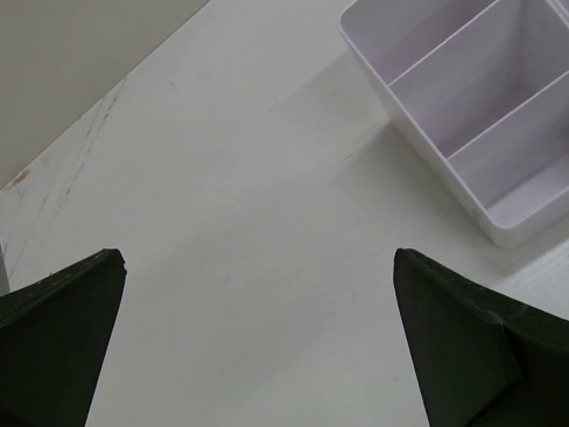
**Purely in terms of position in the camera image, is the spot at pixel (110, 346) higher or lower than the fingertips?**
Lower.

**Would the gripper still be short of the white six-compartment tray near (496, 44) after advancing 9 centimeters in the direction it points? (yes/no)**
Yes.

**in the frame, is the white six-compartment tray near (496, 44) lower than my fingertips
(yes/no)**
No.

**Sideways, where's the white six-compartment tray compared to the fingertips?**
14.5 centimeters right.

